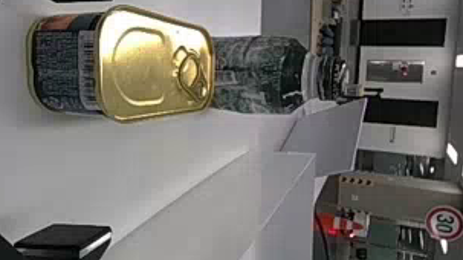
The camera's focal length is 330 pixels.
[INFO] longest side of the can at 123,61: 11.1 cm
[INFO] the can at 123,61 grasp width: 5.5 cm
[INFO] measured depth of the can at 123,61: 16.0 cm
